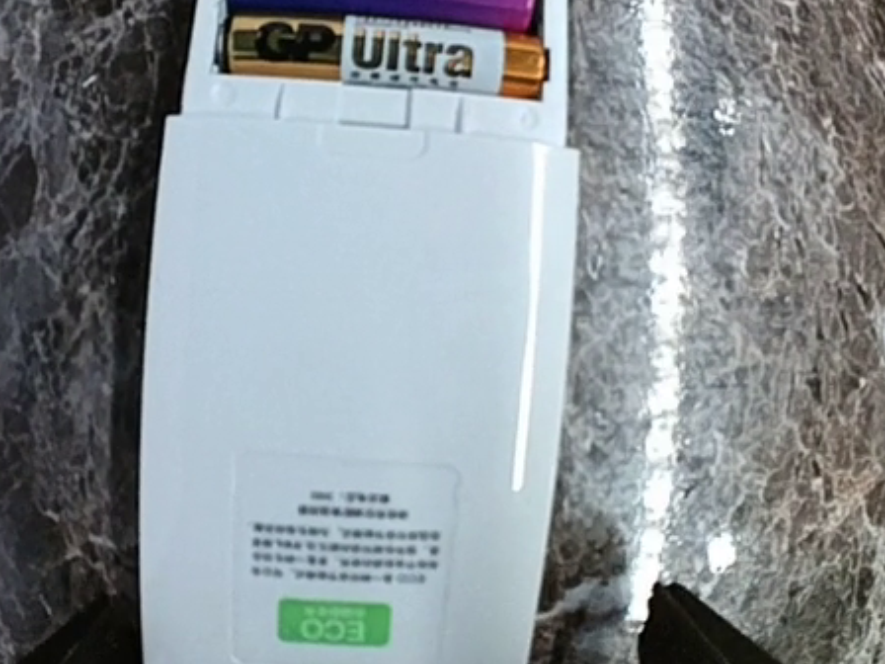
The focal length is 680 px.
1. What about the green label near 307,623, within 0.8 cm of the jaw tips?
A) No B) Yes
A) No
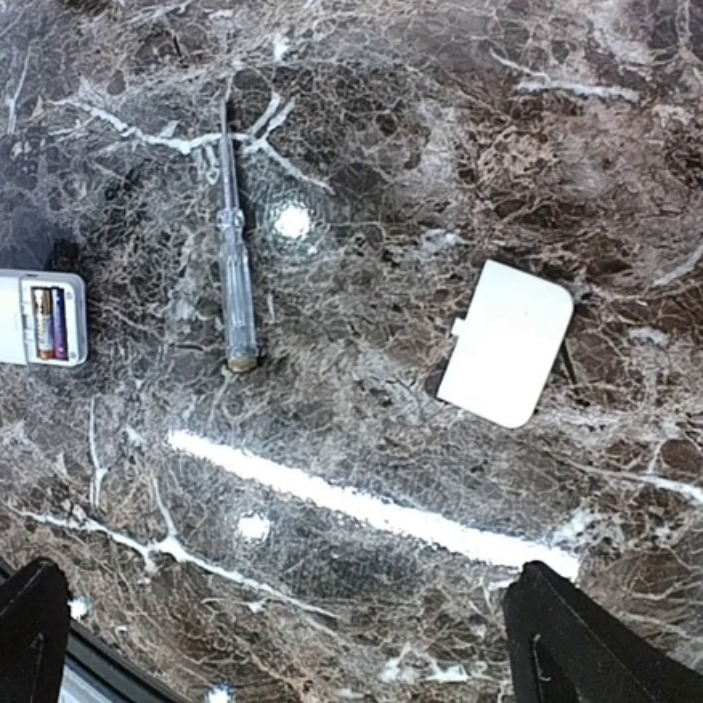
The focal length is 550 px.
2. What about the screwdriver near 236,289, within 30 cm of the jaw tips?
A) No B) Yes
B) Yes
